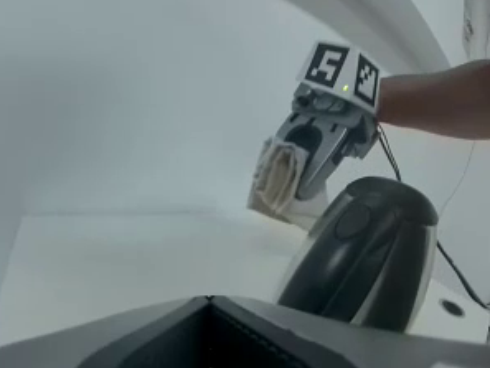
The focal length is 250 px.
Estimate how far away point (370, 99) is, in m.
0.255
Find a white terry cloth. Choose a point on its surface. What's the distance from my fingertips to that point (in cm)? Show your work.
Where the fingertips would meet: at (230, 295), depth ≈ 11.0 cm
White terry cloth: at (279, 167), depth ≈ 26.9 cm
Forward = object depth - fingertip depth = 26.9 - 11.0 = 15.9 cm
Right of the fingertips ≈ 6.6 cm
Down from the fingertips ≈ -6.9 cm
Total distance = √(forward² + right² + down²) = √(15.9² + 6.6² + (-6.9)²) = 18.5 cm
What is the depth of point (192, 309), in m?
0.096
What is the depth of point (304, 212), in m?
0.287
